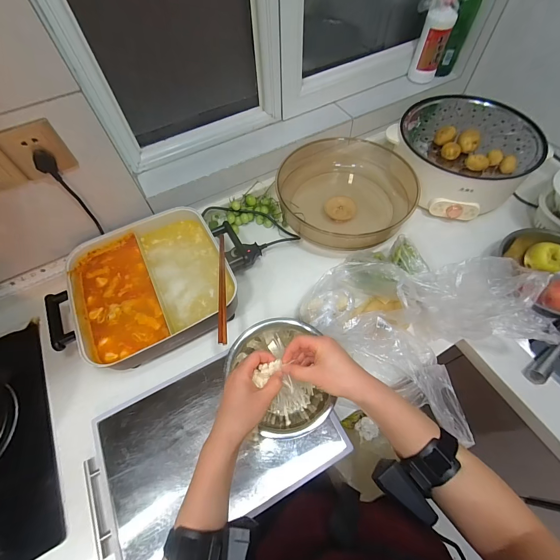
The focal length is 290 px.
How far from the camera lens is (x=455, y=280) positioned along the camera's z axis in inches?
21.13

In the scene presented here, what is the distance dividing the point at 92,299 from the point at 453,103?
1.056m

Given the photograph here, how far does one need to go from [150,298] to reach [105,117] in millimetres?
386

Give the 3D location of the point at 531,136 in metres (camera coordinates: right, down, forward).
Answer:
(0.635, -0.363, 0.731)

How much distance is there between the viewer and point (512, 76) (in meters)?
0.869

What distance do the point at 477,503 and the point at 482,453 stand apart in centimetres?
64.8

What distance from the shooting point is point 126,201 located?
65.7 centimetres

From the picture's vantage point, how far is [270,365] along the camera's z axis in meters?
0.412

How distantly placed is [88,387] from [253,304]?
0.383 meters

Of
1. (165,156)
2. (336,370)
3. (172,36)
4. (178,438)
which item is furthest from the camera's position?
(165,156)

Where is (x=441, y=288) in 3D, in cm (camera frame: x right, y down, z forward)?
(30.5, 1.7, 54.9)

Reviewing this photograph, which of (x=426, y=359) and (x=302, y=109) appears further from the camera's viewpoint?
(x=302, y=109)

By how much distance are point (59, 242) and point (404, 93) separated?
3.667 feet

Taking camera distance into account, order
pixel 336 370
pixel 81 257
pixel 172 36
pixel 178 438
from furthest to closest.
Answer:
pixel 81 257, pixel 172 36, pixel 178 438, pixel 336 370

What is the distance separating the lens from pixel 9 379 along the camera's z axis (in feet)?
1.916

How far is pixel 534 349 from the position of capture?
60.9 centimetres

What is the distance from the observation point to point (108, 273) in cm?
64.2

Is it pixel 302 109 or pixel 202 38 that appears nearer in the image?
pixel 202 38

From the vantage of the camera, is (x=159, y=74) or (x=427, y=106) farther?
(x=427, y=106)

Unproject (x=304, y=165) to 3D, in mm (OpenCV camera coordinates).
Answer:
(70, -324, 821)

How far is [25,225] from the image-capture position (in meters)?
0.706

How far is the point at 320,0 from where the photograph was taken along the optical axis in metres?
1.267

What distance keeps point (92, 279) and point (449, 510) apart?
0.723 metres
